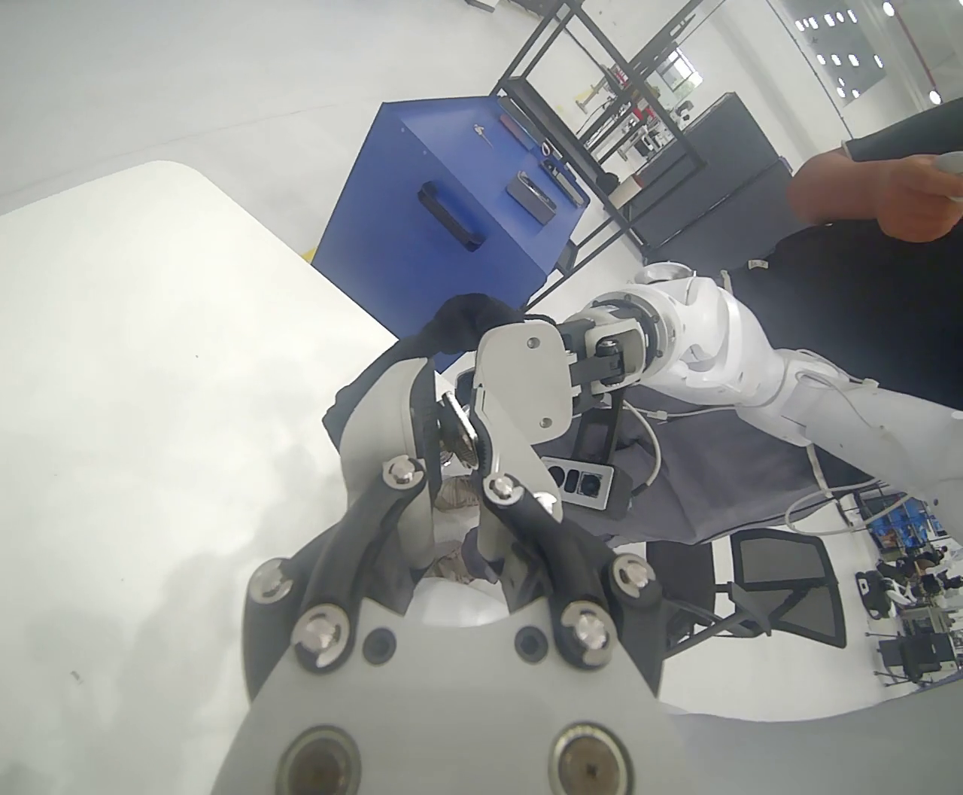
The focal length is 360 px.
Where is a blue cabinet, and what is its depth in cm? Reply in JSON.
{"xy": [451, 188], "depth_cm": 61.7}
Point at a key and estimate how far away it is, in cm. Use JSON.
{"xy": [459, 435], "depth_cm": 11.8}
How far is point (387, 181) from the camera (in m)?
0.639
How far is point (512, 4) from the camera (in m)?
5.210
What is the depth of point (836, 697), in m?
2.533
